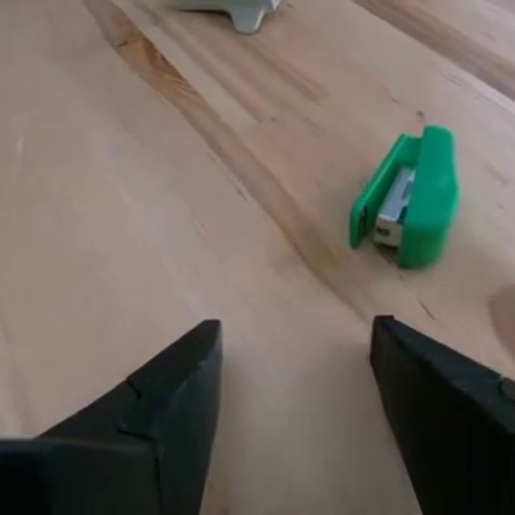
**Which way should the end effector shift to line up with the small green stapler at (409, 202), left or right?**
right

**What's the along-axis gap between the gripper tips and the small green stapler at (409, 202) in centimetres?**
0.8

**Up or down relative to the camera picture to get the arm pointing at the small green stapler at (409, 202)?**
up

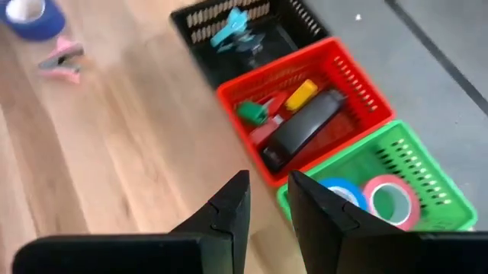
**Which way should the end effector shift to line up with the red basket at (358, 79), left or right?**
right

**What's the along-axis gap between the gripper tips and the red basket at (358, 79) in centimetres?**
17.8

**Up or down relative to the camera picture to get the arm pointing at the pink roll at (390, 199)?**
down

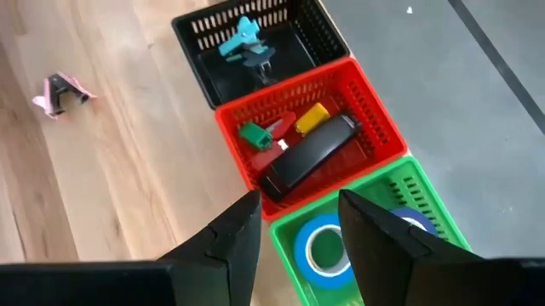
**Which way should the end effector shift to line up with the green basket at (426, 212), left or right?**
right

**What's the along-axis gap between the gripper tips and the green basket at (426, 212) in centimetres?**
13.3

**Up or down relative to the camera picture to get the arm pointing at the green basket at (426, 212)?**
down

